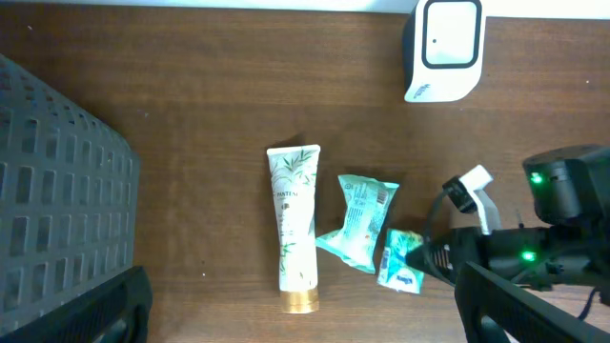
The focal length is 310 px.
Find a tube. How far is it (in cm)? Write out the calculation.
Position in the image: (293, 161)
Edges: (293, 147), (293, 312)
Span in the image = 312 - 147 = 165 px
Actual span ≈ 21.0 cm
Depth = focal length × actual span / span in the image = 310 × 21.0 / 165 = 39.5 cm
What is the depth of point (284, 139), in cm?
44.6
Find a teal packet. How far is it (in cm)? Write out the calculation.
Position in the image: (348, 242)
Edges: (344, 261), (366, 177)
Span in the image = √((366 - 344)² + (261 - 177)²) = 87 px
Actual span ≈ 11.2 cm
Depth = focal length × actual span / span in the image = 310 × 11.2 / 87 = 39.9 cm
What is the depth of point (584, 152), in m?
0.257
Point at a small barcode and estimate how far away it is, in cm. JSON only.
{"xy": [382, 194], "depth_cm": 39.9}
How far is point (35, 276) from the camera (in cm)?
23.9
